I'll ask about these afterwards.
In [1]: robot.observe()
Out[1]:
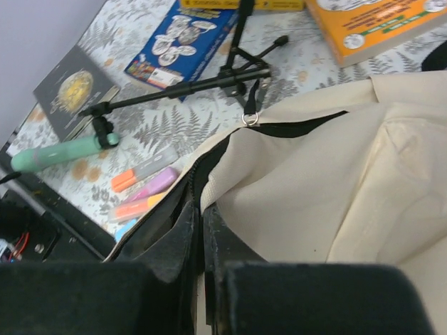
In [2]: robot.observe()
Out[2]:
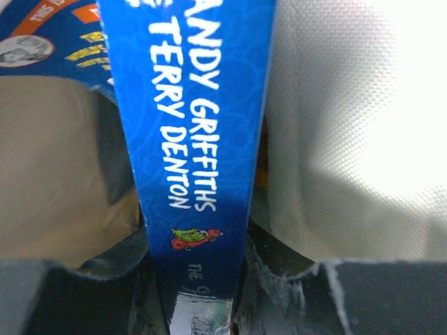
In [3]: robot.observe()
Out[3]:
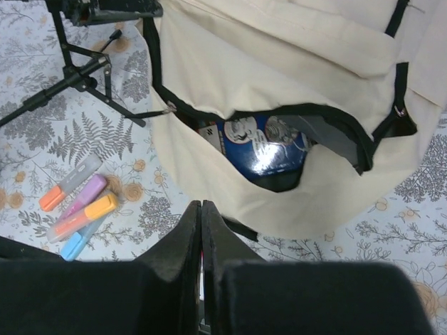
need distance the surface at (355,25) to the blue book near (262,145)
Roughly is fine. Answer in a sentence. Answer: My estimate is 15 cm.
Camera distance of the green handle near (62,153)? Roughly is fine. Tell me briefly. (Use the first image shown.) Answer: Around 53 cm.
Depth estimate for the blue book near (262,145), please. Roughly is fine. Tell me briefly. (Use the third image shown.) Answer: Close to 35 cm.
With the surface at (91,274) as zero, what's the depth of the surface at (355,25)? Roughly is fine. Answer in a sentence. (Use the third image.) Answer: Depth difference is 27 cm.
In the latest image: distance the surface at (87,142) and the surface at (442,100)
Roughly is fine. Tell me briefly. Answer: Straight line: 47 cm.
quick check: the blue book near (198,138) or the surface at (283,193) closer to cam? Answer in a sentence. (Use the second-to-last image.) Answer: The blue book near (198,138) is closer.
